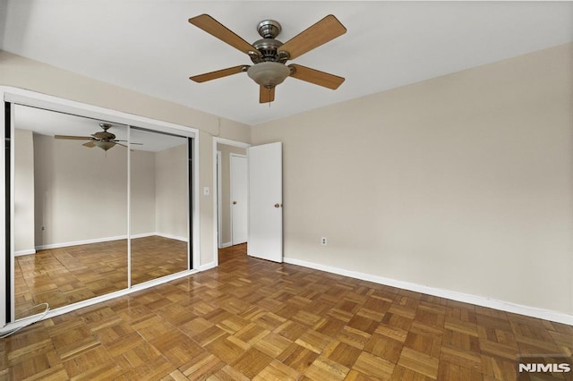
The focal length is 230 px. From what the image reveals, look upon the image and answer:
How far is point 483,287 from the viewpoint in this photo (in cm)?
230

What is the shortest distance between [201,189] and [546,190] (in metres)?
3.85

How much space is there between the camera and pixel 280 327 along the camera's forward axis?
196cm

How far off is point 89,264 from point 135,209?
34.3 inches

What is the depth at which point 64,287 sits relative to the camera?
8.47ft

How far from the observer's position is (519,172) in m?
2.14

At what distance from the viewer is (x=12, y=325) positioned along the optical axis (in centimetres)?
194

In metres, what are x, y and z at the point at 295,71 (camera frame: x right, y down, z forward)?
(0.07, -0.96, 1.83)

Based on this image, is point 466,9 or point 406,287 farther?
point 406,287

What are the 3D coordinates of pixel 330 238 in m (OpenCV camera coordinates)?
(0.64, 0.70, 3.30)

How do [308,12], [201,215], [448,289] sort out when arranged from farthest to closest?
[201,215]
[448,289]
[308,12]

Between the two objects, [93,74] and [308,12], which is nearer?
[308,12]

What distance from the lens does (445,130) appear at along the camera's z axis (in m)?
2.48

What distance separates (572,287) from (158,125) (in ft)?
14.9

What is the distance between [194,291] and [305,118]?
2844mm

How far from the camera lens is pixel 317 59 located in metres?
2.13

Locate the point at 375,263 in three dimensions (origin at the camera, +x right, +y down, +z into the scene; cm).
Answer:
(114, 93, 292)

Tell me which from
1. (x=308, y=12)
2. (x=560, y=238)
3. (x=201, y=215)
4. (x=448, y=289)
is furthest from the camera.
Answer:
(x=201, y=215)

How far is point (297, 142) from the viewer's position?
3668 millimetres

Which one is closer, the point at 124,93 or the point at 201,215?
the point at 124,93

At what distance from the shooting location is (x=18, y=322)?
197cm

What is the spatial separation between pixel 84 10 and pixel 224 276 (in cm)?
295

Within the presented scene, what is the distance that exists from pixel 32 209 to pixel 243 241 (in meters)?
3.49
